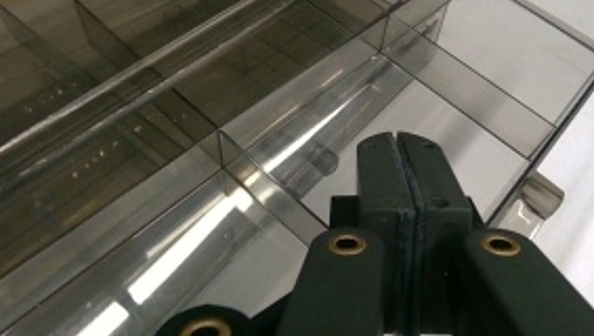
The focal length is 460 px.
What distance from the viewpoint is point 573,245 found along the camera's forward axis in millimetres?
198

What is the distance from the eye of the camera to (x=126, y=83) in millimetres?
105

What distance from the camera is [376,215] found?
80 millimetres

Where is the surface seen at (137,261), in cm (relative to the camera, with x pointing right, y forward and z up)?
(-6.1, 18.7, -3.6)

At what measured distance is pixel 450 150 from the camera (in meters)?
0.229

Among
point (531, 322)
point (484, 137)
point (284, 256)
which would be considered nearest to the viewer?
point (531, 322)

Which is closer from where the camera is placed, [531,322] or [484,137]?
[531,322]

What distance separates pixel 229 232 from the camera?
196 millimetres

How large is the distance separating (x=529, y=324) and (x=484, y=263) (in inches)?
0.51

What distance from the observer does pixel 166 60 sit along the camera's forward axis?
0.363 ft

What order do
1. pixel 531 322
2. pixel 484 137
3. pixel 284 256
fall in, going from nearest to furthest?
pixel 531 322
pixel 284 256
pixel 484 137

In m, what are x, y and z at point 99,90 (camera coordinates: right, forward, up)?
(-0.042, 0.102, 0.017)

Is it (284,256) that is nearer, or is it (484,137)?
(284,256)

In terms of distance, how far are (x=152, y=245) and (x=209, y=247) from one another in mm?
22

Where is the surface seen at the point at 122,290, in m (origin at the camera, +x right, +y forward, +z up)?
(-0.064, 0.181, -0.046)

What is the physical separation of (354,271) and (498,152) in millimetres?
190

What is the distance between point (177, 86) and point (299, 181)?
0.344 feet

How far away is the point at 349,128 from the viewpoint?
22.6 cm

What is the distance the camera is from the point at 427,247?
0.079m

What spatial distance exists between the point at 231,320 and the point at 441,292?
0.040 meters

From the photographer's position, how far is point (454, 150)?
0.229 metres
